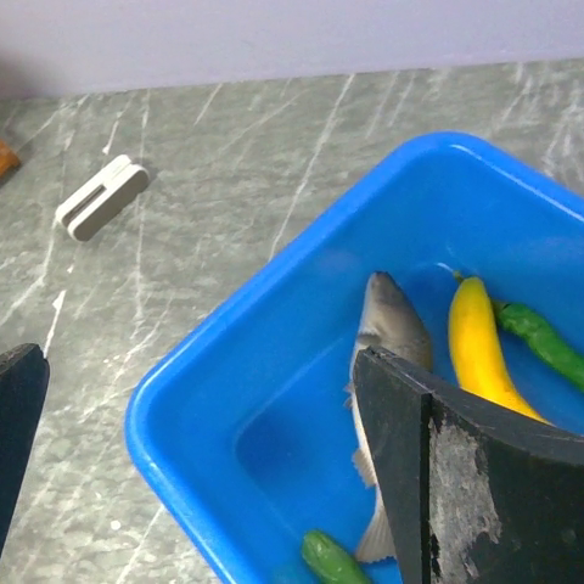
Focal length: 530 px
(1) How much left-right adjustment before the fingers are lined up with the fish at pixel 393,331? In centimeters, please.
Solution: right: 13.4 cm
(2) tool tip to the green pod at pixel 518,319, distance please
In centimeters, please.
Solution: about 33.9 cm
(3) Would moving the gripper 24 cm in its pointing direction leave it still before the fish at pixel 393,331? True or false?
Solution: false
